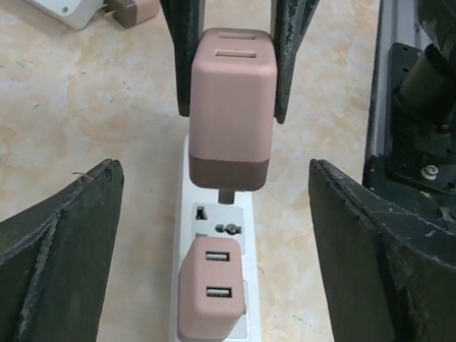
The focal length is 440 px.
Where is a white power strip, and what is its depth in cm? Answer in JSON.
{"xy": [243, 337], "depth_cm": 23.8}
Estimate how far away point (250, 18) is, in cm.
49.6
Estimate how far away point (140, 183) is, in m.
0.326
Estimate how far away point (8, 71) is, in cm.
37.3
